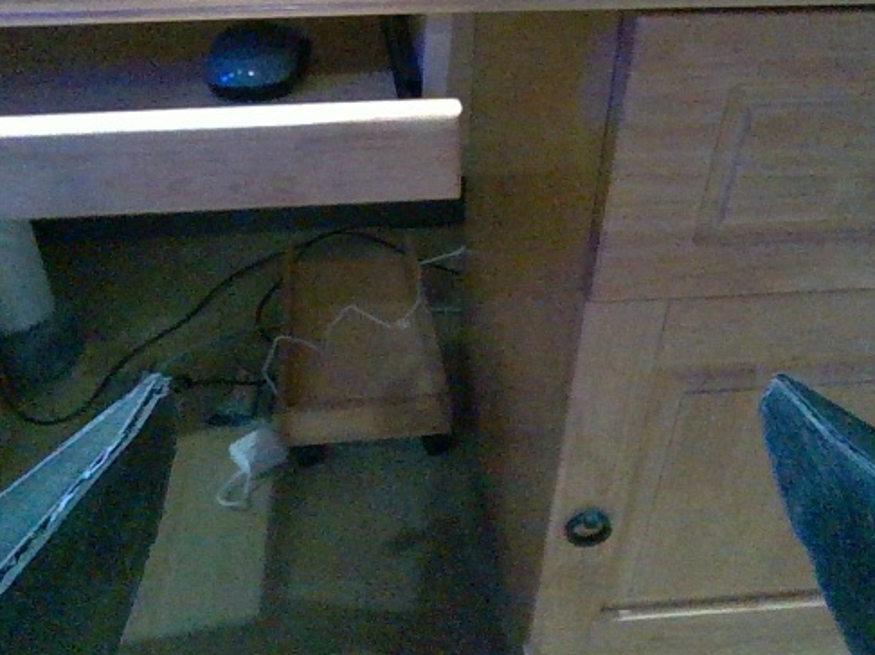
**Hey, is the hand aimed at the mouse at (256, 62) to within about 5 centimetres?**
no

**how far do I still have to push forward to be even with the mouse at (256, 62)
Roughly is fine. Say it as you would aloud.**
twenty-nine centimetres

